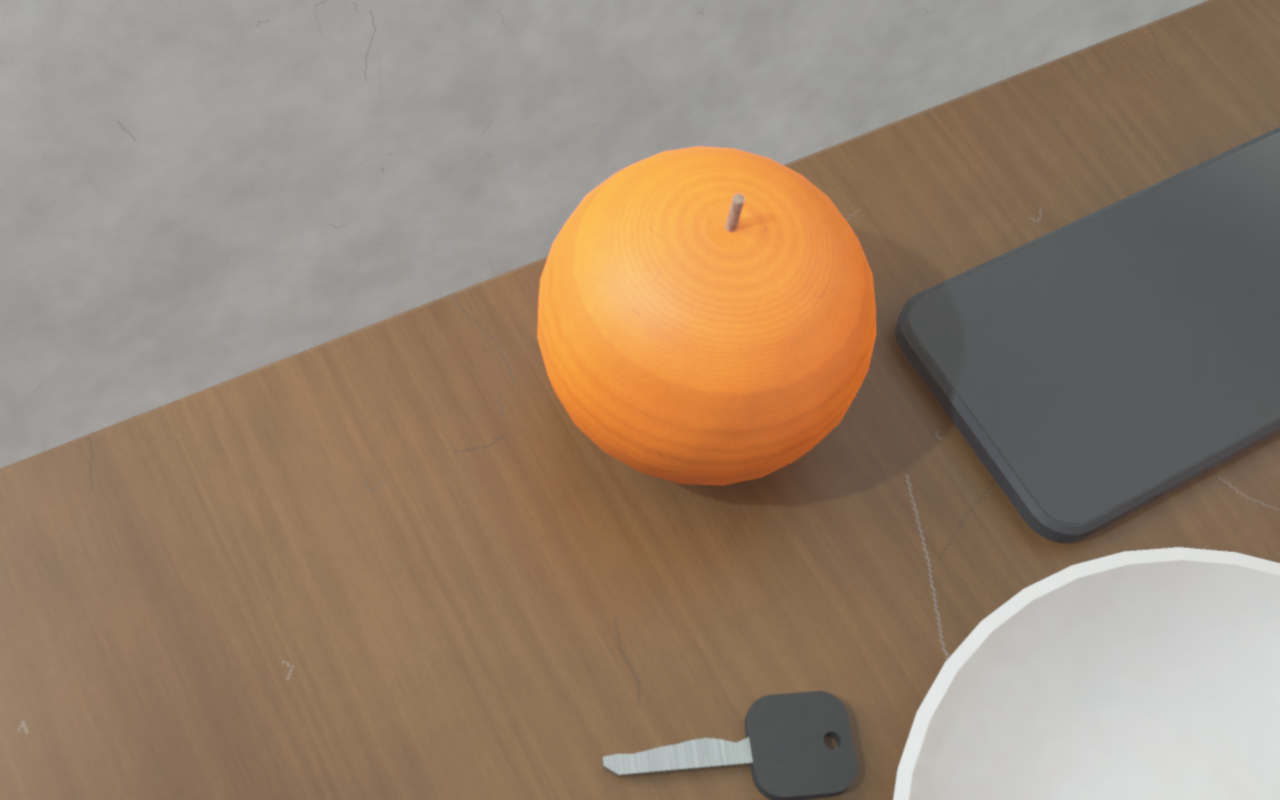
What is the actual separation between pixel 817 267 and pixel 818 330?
13mm

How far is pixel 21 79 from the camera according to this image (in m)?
0.60

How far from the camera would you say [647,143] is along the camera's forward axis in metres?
0.86

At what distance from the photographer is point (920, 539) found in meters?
0.38

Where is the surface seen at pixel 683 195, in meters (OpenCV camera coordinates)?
(0.009, -0.043, 0.336)

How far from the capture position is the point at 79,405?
795mm

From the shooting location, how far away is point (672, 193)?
1.103 ft

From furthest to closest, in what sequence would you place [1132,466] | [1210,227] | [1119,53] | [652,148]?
[652,148], [1119,53], [1210,227], [1132,466]

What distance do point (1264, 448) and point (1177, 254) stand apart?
2.19 inches

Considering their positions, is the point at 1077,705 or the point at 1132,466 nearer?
the point at 1077,705

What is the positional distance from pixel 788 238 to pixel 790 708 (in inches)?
4.08

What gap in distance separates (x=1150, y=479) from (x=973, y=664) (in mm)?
82

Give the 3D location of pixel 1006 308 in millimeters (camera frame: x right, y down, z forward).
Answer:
(93, -23, 405)

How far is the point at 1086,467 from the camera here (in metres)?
0.39

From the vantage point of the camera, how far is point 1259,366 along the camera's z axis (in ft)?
1.33

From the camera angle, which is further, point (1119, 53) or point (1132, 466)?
point (1119, 53)

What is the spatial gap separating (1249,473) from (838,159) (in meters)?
0.13

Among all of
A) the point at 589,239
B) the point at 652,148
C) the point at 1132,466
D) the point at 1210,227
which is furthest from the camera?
the point at 652,148

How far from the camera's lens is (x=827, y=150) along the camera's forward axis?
1.425ft

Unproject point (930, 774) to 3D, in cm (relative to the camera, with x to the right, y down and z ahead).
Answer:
(6.0, 7.7, 32.8)

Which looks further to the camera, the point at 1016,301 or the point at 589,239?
the point at 1016,301

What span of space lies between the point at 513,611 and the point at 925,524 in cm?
10.1

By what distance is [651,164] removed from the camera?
0.35 metres
